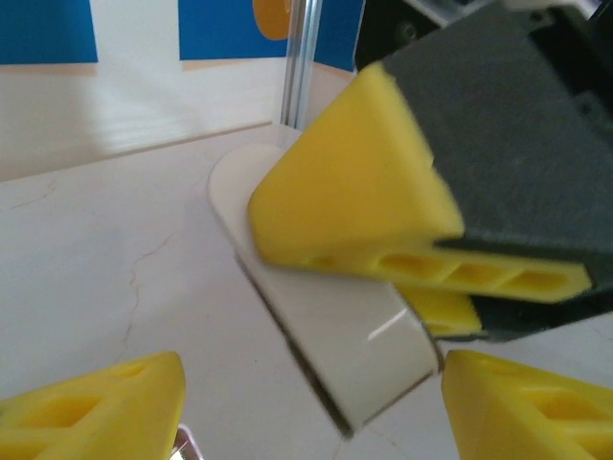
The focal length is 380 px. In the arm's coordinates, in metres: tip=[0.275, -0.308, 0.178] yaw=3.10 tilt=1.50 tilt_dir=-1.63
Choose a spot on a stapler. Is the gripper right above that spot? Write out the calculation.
Stapler: pixel (335, 335)
Where the gripper would land: (313, 369)
Offset right in the image ≈ 0.001 m
Offset up in the image ≈ -0.009 m, after correcting for the viewing angle (in raw pixels, the point is above the landing spot)
Image right, in the arm's axes = (cos(yaw), sin(yaw)) = (cos(3.10), sin(3.10)) = (-0.999, 0.042)
Image up, in the arm's axes = (-sin(yaw), cos(yaw)) = (-0.042, -0.999)
Move = offset right × image right + offset up × image up = 0.001 × (-0.999, 0.042) + (-0.009) × (-0.042, -0.999) = (-0.001, 0.009) m
New position = tip + move = (0.275, -0.308) + (-0.001, 0.009) = (0.274, -0.299) m
Distance to move = √((-0.001)² + 0.009²) = 0.009 m
Lined up (within 0.02 m)? 0.009 < 0.02, so yes
